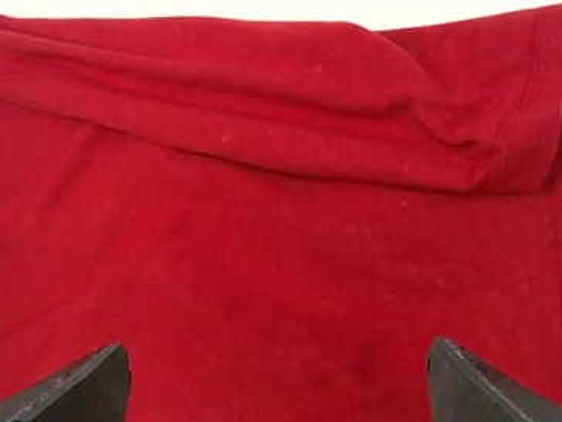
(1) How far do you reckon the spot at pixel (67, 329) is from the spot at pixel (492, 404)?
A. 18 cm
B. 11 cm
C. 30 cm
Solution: C. 30 cm
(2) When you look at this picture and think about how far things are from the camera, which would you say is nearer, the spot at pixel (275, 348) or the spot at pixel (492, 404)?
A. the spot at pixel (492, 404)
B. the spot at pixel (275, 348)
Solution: A. the spot at pixel (492, 404)
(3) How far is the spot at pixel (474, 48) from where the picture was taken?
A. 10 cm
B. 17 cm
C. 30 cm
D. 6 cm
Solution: C. 30 cm
